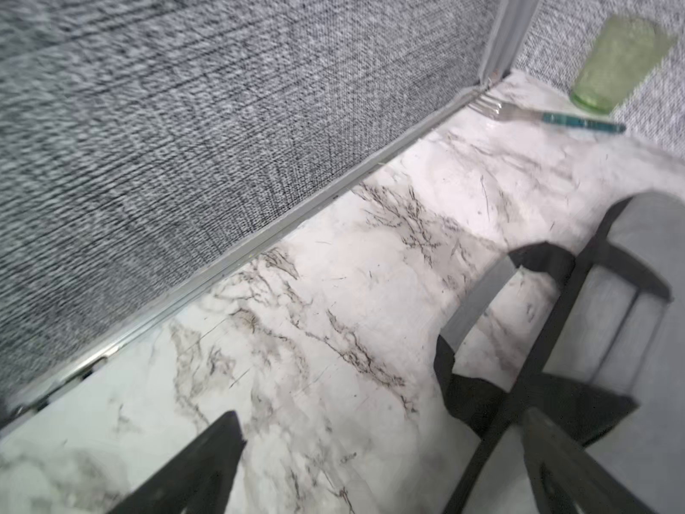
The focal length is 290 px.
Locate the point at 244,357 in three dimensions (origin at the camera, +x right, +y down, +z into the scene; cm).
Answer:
(-7.2, 7.1, 22.4)

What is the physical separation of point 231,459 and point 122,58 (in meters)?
0.20

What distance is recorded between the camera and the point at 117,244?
22.4 cm

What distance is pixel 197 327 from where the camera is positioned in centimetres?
24.0

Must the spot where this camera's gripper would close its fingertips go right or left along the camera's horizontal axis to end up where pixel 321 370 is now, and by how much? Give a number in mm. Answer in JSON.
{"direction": "left", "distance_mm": 24}

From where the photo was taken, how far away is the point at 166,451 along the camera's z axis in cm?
19.6

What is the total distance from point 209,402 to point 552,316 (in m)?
0.27

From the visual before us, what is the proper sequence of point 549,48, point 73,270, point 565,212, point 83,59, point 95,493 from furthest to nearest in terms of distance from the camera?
point 549,48
point 565,212
point 73,270
point 95,493
point 83,59

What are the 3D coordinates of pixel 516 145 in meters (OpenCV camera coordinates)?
(0.222, -0.132, 0.344)

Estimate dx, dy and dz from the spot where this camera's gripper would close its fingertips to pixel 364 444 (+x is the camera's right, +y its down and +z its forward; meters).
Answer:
(0.006, 0.068, 0.099)

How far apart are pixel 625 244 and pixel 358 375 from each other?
267 millimetres

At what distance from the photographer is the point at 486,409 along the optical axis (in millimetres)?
200

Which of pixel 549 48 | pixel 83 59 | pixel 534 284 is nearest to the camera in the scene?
pixel 83 59

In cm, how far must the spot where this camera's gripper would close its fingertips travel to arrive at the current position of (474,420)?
14.7

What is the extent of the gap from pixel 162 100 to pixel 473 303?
26.5cm

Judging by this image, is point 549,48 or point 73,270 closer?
point 73,270

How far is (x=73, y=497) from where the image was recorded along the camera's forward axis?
0.19 metres

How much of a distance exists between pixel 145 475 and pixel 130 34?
0.24 meters

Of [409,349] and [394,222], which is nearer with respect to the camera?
[409,349]

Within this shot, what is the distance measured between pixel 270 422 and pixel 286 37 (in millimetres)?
260

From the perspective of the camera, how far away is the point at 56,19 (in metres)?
0.15

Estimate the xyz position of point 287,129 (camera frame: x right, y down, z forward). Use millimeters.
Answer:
(-46, -106, 263)

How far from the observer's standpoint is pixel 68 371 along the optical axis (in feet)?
0.76

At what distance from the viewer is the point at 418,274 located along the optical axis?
0.26 m

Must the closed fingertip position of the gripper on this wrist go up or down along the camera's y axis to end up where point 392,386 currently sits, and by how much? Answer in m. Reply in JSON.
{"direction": "down", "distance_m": 0.039}

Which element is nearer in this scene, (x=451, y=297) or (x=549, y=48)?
(x=451, y=297)

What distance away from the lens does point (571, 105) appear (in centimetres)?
39.3
